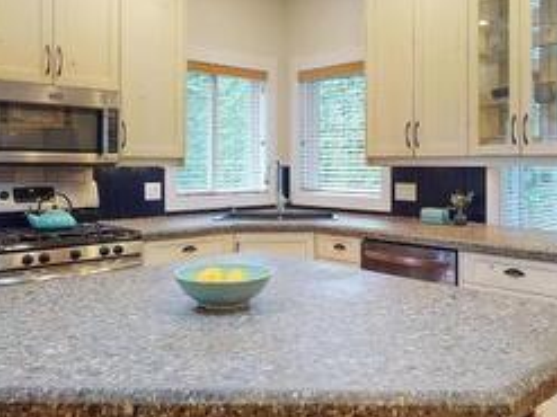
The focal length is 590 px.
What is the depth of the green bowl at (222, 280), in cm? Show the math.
Edges: (175, 281), (271, 274)
Real size: about 24.7 cm
Size in the image = sqrt((271 - 175)^2 + (281 - 274)^2) = 96 px
Depth = focal length * real size / size in the image = 590 * 24.7 / 96 = 151.8 cm
